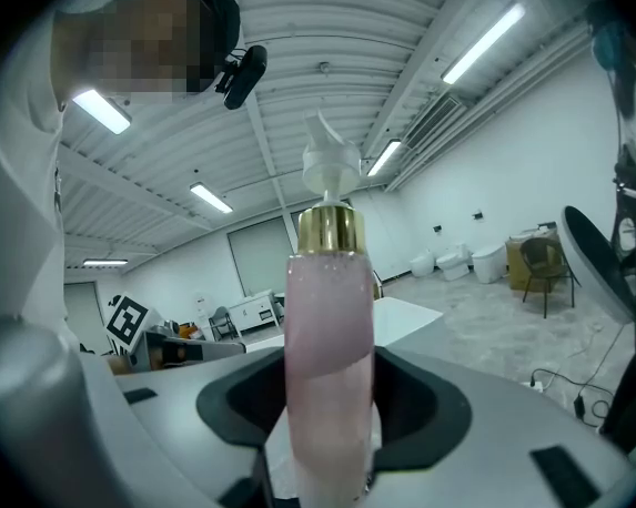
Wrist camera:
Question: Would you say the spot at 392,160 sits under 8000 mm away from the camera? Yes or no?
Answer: Yes

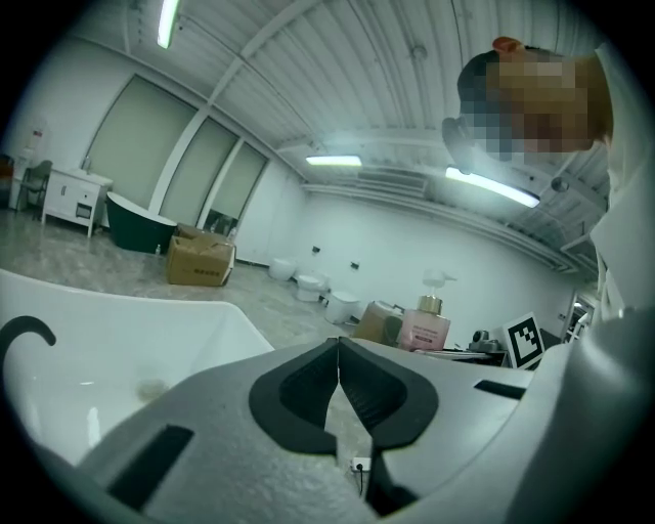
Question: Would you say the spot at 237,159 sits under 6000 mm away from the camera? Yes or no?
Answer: Yes

